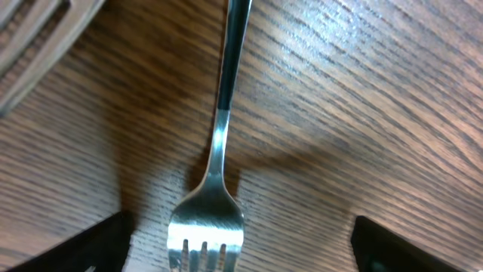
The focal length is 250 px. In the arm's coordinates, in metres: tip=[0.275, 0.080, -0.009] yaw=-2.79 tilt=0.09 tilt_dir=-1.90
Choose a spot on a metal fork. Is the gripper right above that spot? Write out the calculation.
Metal fork: at (207, 217)
Where the gripper would land: (239, 223)
Offset right in the image ≈ -0.011 m
Offset up in the image ≈ 0.013 m
Image right, in the arm's axes = (cos(yaw), sin(yaw)) = (cos(-2.79), sin(-2.79)) = (-0.939, -0.344)
Image up, in the arm's axes = (-sin(yaw), cos(yaw)) = (0.344, -0.939)
Move = offset right × image right + offset up × image up = -0.011 × (-0.939, -0.344) + 0.013 × (0.344, -0.939) = (0.015, -0.008) m
Goal = tip + move = (0.275, 0.080) + (0.015, -0.008) = (0.290, 0.072) m
Length of the move = √(0.015² + (-0.008)²) = 0.017 m
Lined up (within 0.02 m)? 0.017 < 0.02, so yes
